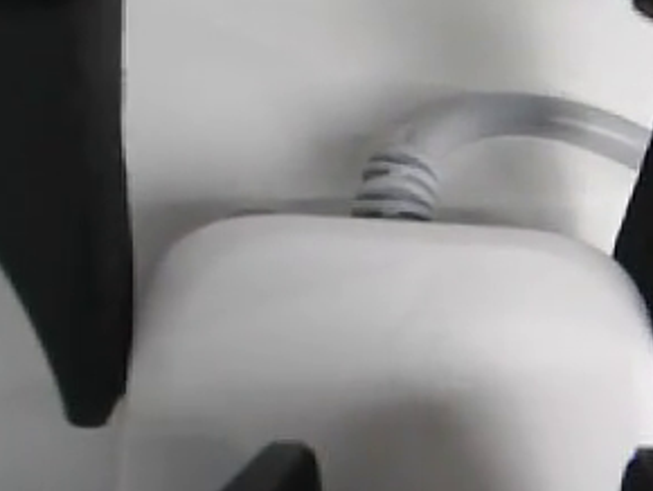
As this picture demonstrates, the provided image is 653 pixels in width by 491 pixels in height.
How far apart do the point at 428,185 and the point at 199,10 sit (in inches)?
2.09

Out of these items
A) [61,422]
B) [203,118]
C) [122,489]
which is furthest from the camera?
[203,118]

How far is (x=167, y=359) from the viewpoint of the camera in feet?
0.450

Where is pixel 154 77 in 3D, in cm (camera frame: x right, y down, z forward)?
(-2.7, -2.7, 18.4)

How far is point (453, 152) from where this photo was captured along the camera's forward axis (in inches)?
7.23

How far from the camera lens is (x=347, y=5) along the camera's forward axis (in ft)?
0.634

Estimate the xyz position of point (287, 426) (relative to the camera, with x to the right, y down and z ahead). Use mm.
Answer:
(-5, 22, 135)

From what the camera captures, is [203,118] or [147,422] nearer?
[147,422]

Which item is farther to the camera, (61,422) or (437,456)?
(61,422)

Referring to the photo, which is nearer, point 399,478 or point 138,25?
point 399,478

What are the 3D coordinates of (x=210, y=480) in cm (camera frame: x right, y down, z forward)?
(-1.3, 2.8, 13.2)

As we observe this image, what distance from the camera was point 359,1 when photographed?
0.194 m

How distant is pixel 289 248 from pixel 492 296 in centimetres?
2.7

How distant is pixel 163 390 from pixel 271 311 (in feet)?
0.052

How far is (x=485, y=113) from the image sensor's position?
185 millimetres

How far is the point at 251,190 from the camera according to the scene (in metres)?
0.180

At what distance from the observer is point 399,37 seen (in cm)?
19.3

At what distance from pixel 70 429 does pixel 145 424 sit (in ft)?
0.094

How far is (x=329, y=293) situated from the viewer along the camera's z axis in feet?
0.463

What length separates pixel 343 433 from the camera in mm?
136

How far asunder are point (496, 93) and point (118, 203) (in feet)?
0.266

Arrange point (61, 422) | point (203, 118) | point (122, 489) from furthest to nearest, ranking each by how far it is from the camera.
point (203, 118) > point (61, 422) > point (122, 489)

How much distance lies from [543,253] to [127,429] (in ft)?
0.191
